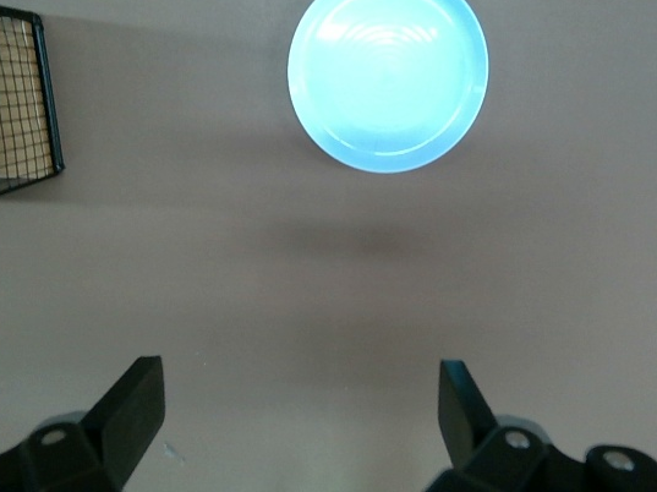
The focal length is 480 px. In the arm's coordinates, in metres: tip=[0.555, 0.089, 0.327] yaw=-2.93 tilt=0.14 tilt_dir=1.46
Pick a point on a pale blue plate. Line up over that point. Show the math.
Pale blue plate: pixel (389, 67)
Where the gripper would land: (337, 180)
Gap right in the image ≈ 0.050 m
Gap up in the image ≈ 0.111 m
Image right, in the arm's axes = (cos(yaw), sin(yaw)) = (cos(-2.93), sin(-2.93)) = (-0.978, -0.210)
Image up, in the arm's axes = (-sin(yaw), cos(yaw)) = (0.210, -0.978)
Move = gap right × image right + gap up × image up = 0.050 × (-0.978, -0.210) + 0.111 × (0.210, -0.978) = (-0.026, -0.119) m
Target = tip + move = (0.555, 0.089) + (-0.026, -0.119) = (0.529, -0.030) m
Distance to move = √((-0.026)² + (-0.119)²) = 0.122 m
Lined up before moving (within 0.02 m)? 0.122 ≥ 0.02, so no
